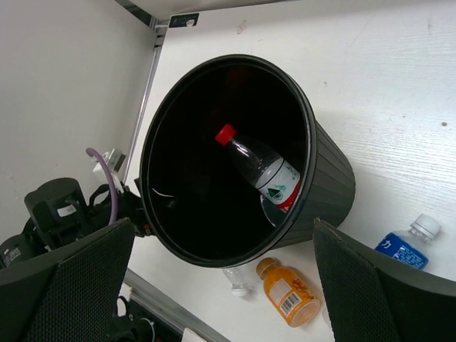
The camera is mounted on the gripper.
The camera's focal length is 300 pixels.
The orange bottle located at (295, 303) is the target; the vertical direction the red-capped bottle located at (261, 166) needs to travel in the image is down.
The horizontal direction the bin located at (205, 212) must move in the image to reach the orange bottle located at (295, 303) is right.
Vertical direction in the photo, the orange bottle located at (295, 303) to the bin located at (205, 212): up.
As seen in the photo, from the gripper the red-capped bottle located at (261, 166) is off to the right.
